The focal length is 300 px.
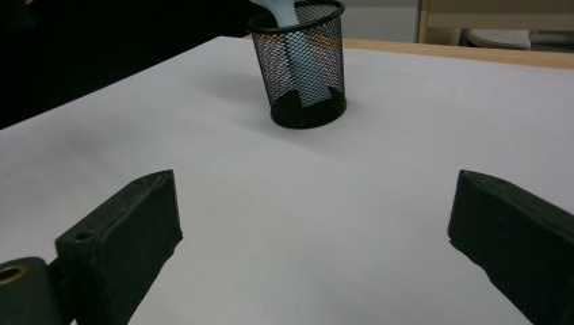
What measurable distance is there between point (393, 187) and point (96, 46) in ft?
3.333

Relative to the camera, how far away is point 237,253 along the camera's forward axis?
0.191 m

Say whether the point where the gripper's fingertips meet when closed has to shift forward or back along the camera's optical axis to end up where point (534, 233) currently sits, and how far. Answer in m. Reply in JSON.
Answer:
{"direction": "back", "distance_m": 0.046}

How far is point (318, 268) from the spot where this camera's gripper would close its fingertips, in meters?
0.083

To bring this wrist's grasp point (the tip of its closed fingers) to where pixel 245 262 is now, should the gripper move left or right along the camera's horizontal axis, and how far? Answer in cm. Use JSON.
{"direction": "left", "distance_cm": 3.4}

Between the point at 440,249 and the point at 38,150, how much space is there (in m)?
0.440

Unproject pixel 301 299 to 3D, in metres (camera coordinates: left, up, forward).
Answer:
(-0.008, -0.075, 0.160)

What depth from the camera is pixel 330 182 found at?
22.7 centimetres

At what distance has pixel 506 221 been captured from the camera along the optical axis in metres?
0.073

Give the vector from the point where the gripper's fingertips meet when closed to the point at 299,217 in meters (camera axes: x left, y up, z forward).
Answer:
(-0.001, -0.032, 0.093)

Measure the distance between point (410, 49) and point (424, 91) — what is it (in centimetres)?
17.9

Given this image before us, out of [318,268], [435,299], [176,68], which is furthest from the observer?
[176,68]

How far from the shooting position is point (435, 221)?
0.183m

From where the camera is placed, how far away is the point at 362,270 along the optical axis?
167mm

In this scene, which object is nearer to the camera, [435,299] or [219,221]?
[435,299]

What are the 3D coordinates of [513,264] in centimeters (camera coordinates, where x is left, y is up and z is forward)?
(-5.6, -2.5, 7.2)

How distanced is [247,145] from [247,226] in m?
0.103

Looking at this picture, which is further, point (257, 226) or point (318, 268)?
point (257, 226)

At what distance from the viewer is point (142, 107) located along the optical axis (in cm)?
41.0

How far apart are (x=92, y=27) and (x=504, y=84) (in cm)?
103.8

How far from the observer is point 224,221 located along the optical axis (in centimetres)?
21.5

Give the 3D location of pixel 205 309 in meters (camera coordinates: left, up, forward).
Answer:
(0.046, -0.083, 0.165)

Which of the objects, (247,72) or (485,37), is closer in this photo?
(247,72)

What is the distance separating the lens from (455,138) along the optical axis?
0.240 metres

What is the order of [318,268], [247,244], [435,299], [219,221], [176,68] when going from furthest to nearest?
[176,68]
[219,221]
[247,244]
[318,268]
[435,299]

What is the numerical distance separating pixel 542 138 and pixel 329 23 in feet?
0.612

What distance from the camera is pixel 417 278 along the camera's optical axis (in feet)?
0.516
